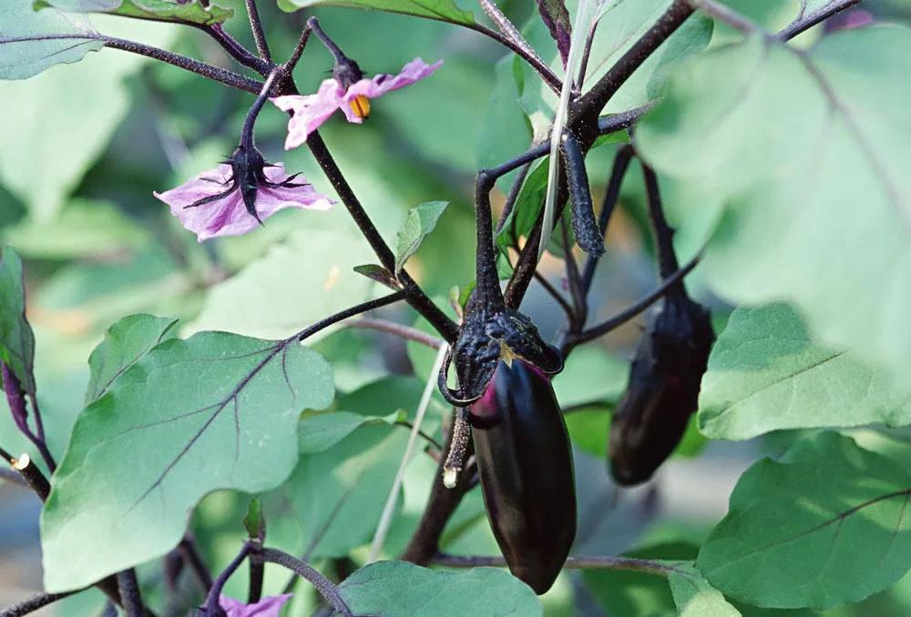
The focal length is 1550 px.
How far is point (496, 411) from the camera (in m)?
0.60
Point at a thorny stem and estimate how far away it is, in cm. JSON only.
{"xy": [378, 240], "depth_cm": 62.0}
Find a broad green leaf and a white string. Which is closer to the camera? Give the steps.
Broad green leaf: at (175, 447), depth ≈ 57.8 cm
White string: at (405, 460), depth ≈ 66.2 cm
Compare the depths: 57.8 < 66.2
Answer: broad green leaf
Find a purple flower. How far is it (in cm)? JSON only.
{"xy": [239, 197], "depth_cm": 61.9}
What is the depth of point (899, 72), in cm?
50.9
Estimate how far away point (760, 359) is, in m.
0.61
